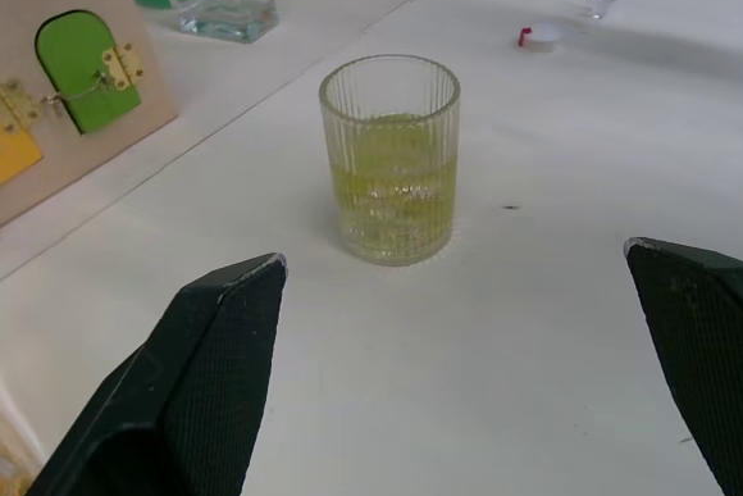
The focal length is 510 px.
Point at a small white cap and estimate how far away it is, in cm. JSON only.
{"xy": [539, 37], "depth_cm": 45.2}
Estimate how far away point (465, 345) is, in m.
0.247
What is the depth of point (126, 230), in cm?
31.0
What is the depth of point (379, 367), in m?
0.240
